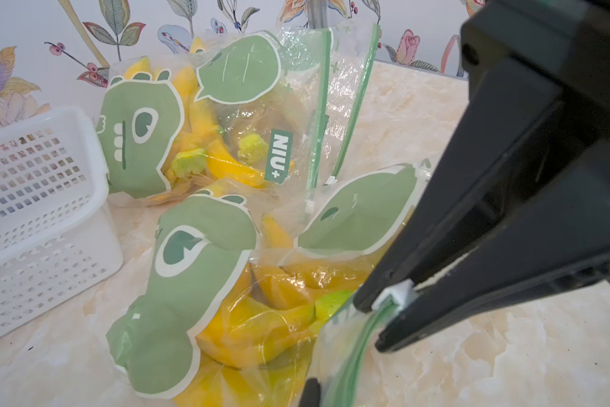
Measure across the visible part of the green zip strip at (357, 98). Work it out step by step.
True size ≈ 22.3 cm
Opposite edges: (335, 177), (379, 25)
Size in the image = √((379 - 335)² + (177 - 25)²) = 158 px
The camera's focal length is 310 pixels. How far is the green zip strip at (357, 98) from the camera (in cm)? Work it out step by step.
Depth = focal length · true size / size in the image = 310 · 22.3 / 158 = 43.8 cm
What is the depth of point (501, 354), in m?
0.26
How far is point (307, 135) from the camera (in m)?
0.37
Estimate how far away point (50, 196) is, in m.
0.45
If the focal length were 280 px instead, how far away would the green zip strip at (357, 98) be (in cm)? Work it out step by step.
Depth = focal length · true size / size in the image = 280 · 22.3 / 158 = 39.5 cm
